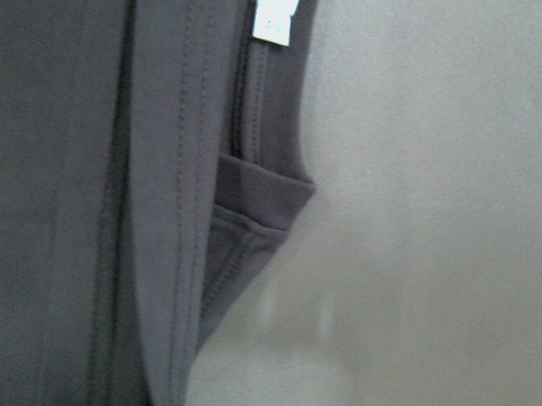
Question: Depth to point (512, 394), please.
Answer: roughly 178 mm

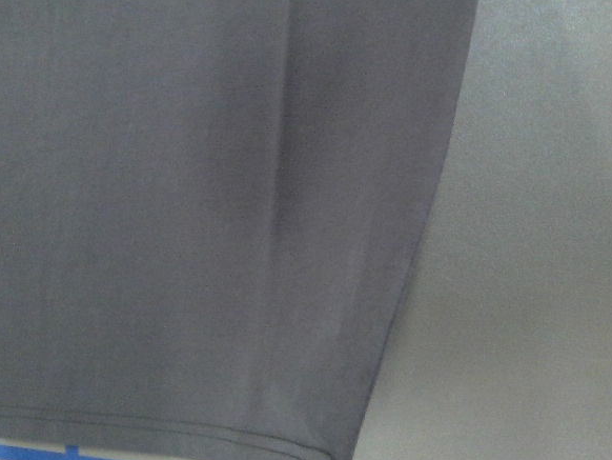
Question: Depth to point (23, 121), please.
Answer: roughly 325 mm

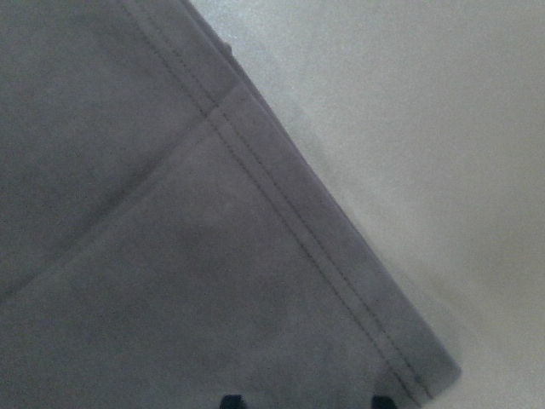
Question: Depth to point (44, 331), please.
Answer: roughly 156 mm

